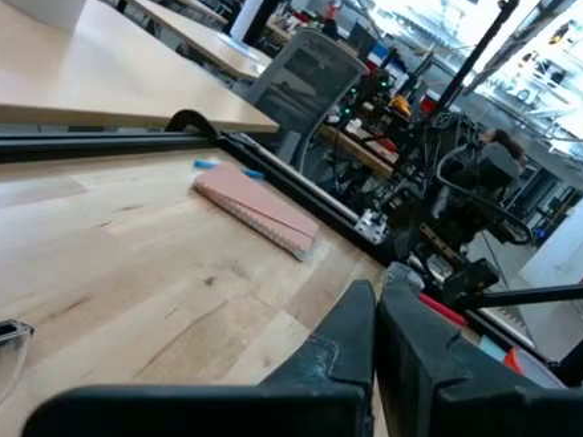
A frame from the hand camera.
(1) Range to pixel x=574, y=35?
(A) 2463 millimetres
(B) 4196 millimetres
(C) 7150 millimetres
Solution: (B)
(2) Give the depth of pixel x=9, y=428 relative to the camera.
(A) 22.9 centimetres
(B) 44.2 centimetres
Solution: (A)
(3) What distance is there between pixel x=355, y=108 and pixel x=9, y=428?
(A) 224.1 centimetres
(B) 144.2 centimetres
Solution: (A)
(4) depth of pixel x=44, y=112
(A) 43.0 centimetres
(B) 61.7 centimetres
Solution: (B)
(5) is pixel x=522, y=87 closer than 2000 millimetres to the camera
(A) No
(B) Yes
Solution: (A)
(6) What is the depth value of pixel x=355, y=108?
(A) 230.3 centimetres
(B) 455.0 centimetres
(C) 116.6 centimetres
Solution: (A)
